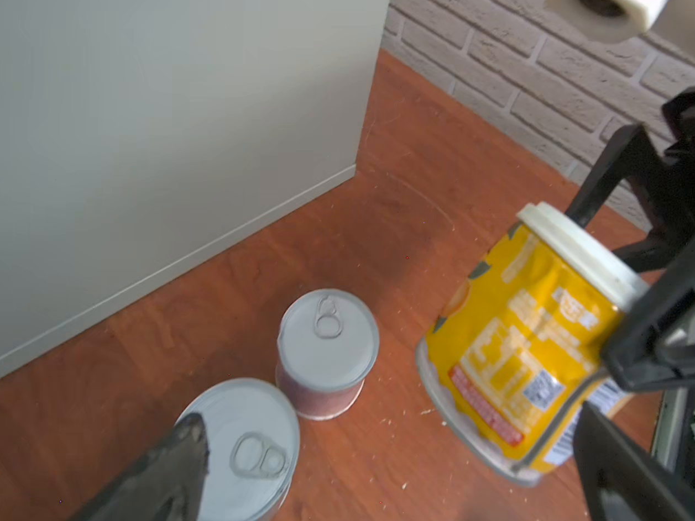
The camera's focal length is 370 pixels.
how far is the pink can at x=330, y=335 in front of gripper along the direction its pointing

around 15.2 centimetres

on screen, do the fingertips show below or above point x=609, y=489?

above

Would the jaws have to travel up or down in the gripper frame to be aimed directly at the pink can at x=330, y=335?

down

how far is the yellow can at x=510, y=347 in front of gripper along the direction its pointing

around 2.8 centimetres

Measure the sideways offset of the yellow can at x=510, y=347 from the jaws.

3.9 centimetres right

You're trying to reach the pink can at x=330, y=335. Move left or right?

left

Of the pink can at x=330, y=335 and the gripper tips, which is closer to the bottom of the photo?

the gripper tips

